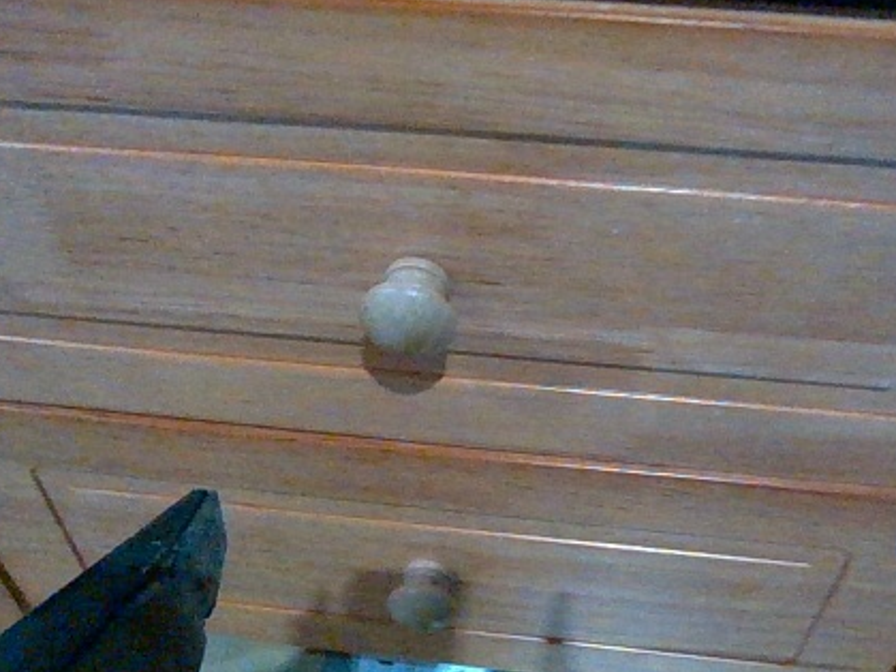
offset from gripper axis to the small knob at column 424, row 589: left: 0.030 meters and down: 0.160 meters
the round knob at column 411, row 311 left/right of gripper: left
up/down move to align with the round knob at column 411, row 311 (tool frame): down: 0.028 meters
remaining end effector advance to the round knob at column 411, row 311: 0.110 meters
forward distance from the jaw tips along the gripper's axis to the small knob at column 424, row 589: 0.146 meters
